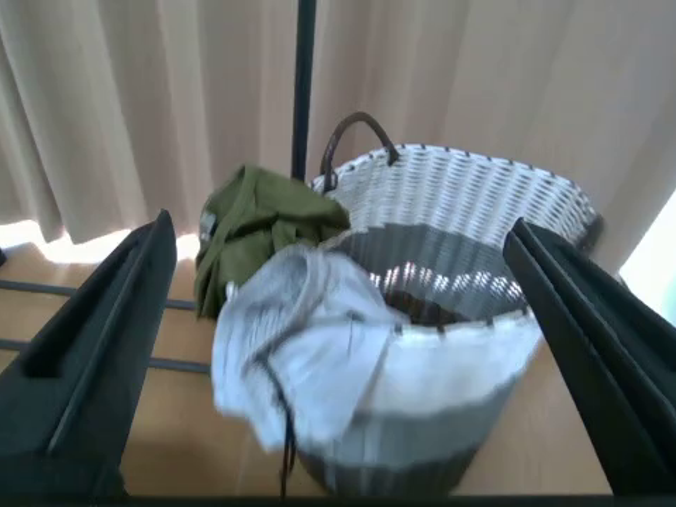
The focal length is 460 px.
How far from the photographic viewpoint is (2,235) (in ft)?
3.361

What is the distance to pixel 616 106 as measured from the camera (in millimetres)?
939

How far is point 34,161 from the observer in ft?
3.065

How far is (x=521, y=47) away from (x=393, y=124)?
27.5 cm

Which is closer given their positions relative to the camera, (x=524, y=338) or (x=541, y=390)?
(x=524, y=338)

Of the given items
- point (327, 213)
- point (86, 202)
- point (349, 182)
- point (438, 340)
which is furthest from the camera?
point (86, 202)

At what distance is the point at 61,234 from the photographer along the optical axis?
104.1 centimetres

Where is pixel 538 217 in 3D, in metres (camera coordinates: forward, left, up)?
(0.719, -0.305, 0.055)

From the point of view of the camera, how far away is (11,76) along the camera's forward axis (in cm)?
82.9

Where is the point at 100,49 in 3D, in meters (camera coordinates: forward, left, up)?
(0.815, 0.441, 0.378)

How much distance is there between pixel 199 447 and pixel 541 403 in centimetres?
64.3

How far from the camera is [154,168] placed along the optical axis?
979 millimetres

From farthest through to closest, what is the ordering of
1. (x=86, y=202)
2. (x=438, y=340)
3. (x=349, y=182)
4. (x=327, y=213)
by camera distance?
(x=86, y=202), (x=349, y=182), (x=327, y=213), (x=438, y=340)

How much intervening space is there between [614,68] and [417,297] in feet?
1.928

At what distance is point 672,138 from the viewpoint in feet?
2.997

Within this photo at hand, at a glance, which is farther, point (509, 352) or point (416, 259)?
point (416, 259)

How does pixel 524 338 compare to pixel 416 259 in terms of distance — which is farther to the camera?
pixel 416 259

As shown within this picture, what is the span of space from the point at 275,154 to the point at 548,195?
0.551 metres

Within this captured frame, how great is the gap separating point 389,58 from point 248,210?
538mm

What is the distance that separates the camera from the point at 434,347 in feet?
1.406

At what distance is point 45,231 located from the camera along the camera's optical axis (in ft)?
3.352

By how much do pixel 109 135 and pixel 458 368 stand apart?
839 mm

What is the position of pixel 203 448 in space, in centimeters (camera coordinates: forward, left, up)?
(74.8, 22.6, -32.6)
